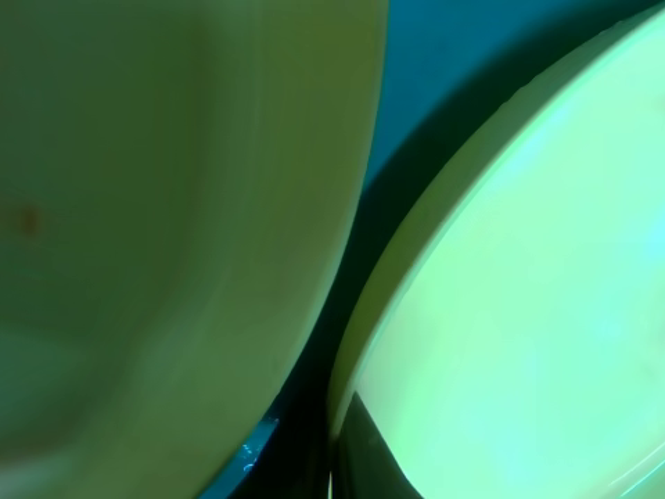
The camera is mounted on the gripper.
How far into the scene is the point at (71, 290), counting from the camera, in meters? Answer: 0.067 m
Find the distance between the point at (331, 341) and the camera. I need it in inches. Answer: 3.6 in
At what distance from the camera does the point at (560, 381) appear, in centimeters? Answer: 12.7 cm
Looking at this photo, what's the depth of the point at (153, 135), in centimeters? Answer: 6.4 cm
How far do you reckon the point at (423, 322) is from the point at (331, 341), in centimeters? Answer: 2.1 cm
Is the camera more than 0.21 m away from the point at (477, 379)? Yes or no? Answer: no
